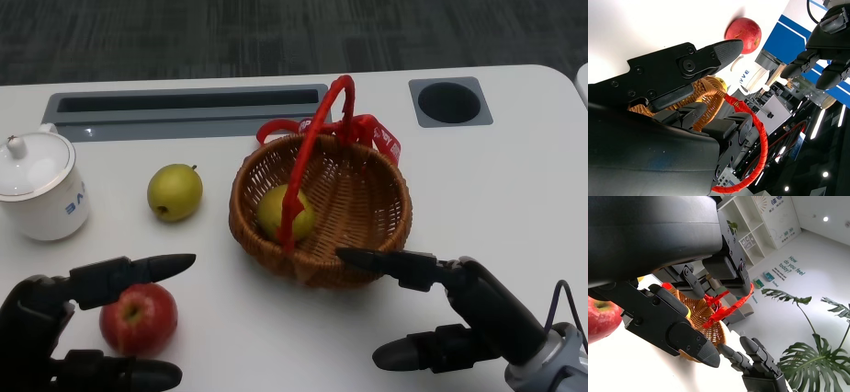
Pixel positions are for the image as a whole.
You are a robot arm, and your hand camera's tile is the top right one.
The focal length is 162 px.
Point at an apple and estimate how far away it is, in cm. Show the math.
Pixel: (743, 34)
Endpoints: (730, 22), (758, 46)
Apparent span = √((758 − 730)² + (46 − 22)²) = 37 px
True span ≈ 8.0 cm
Distance = focal length × true span / apparent span = 162 × 8.0 / 37 = 35.0 cm
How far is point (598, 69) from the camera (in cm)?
18.0
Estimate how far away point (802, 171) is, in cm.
366.0
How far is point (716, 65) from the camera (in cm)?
8.9
